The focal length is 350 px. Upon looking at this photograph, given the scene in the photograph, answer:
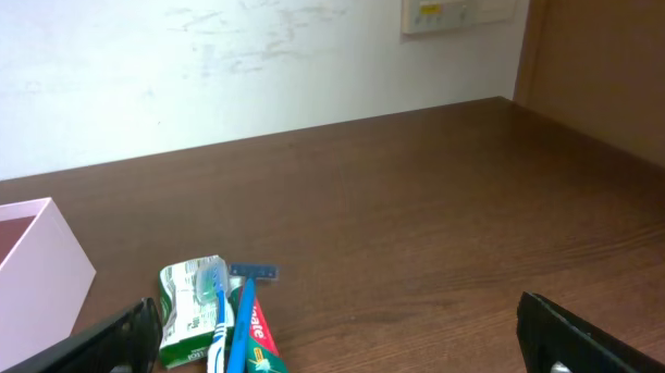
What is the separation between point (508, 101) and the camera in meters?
0.696

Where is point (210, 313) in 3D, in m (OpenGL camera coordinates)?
(-0.093, -0.097, -0.268)

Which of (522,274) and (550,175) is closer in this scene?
(522,274)

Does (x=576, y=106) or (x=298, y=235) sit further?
(x=576, y=106)

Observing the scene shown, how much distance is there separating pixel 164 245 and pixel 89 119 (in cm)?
28.5

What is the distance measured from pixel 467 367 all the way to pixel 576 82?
1.822 feet

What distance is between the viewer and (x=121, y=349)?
0.255 feet

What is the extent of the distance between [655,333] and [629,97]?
0.396 m

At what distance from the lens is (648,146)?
500 millimetres

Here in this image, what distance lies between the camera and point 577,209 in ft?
1.303

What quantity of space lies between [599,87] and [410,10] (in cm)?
32.1

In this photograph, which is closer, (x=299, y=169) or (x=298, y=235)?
(x=298, y=235)

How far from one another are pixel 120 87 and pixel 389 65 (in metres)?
0.432

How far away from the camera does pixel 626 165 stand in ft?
1.541

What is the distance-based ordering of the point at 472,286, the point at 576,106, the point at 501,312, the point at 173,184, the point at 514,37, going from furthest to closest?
1. the point at 514,37
2. the point at 576,106
3. the point at 173,184
4. the point at 472,286
5. the point at 501,312

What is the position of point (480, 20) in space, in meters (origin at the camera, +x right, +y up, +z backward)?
(0.261, 0.294, -0.622)

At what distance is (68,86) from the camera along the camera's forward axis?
49.8 centimetres

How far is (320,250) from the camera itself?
364 millimetres

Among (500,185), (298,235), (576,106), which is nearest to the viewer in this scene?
(298,235)

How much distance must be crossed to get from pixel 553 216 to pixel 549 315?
0.363 metres

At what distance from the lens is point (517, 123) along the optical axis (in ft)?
1.978

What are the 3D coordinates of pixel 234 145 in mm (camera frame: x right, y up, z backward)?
(-165, 70, -595)

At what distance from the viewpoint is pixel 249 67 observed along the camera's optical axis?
556mm
